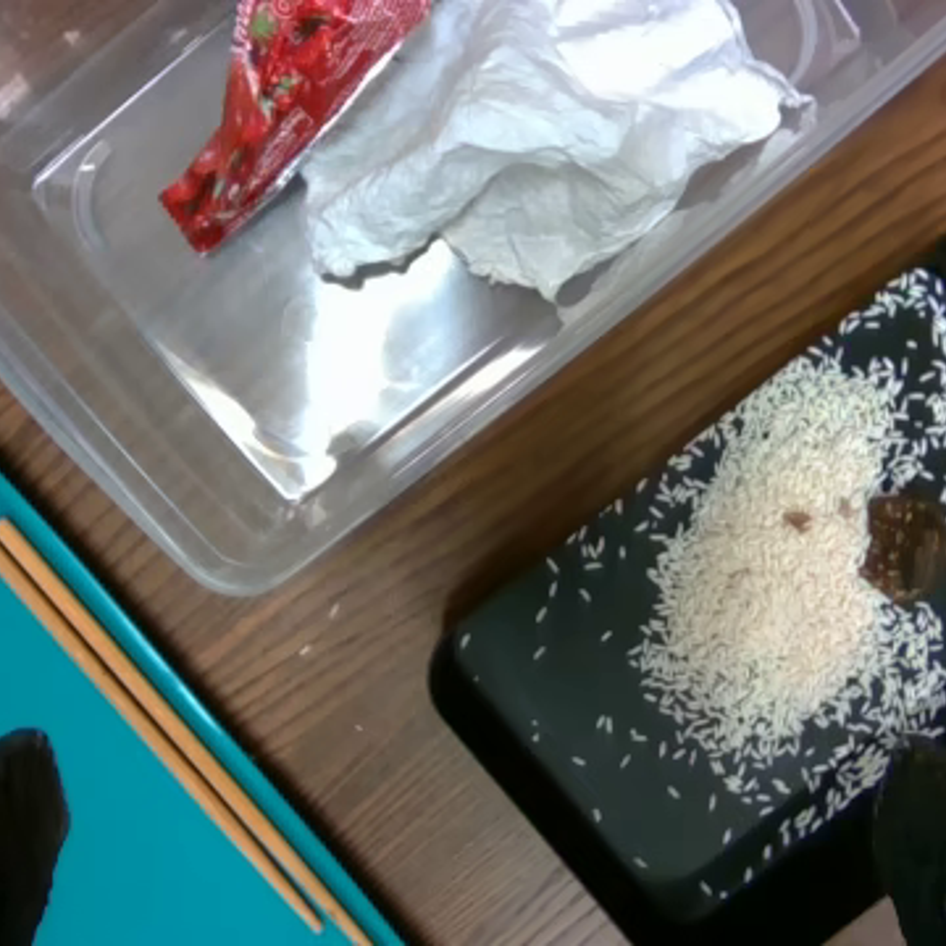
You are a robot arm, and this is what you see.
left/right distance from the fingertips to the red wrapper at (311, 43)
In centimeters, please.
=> 5.3 to the left
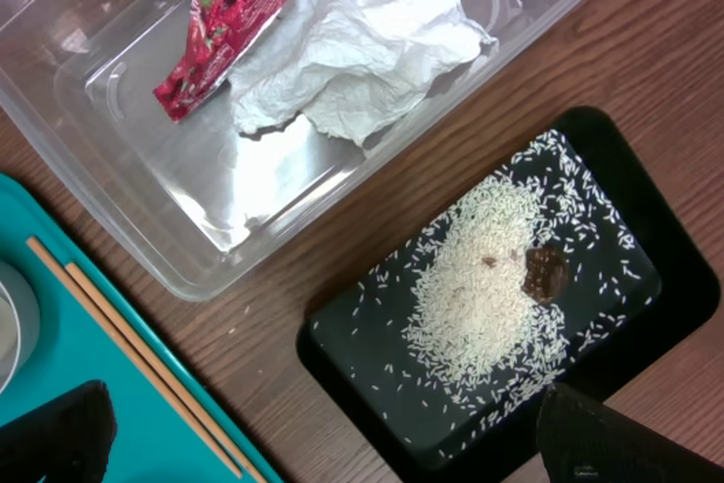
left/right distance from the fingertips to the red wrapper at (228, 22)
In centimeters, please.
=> 6.2 to the left
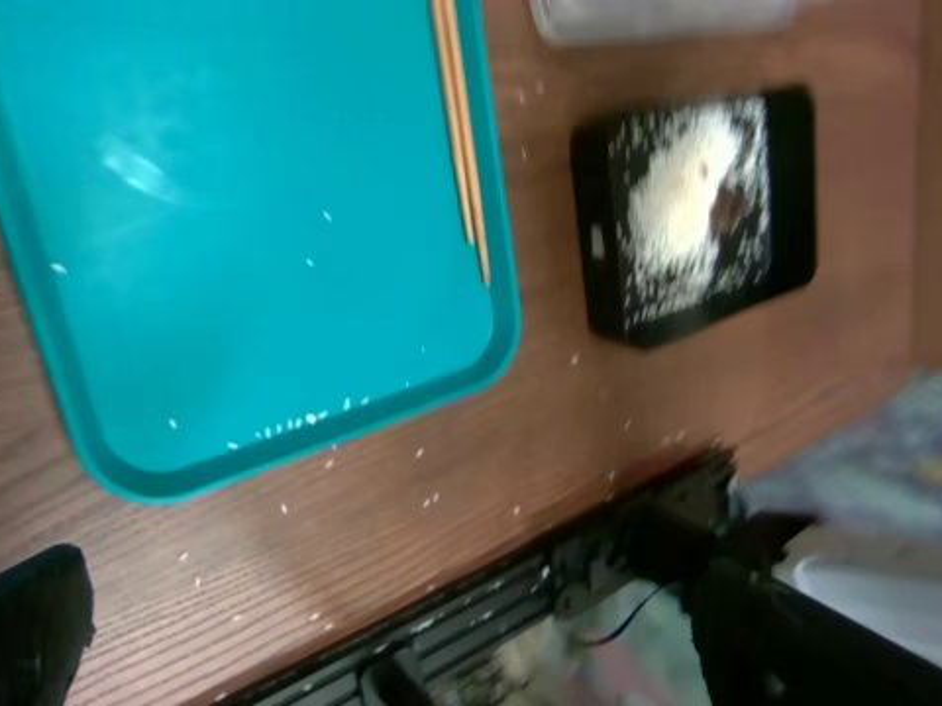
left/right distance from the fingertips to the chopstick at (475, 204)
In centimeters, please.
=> 5.5 to the right
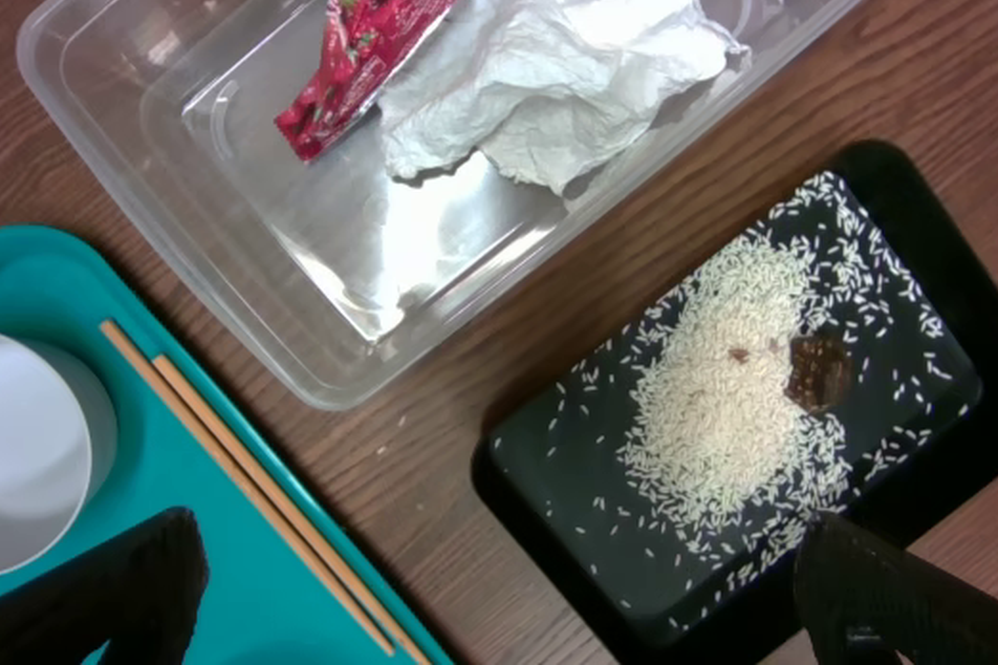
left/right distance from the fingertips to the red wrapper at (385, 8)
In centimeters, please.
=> 5.4 to the left
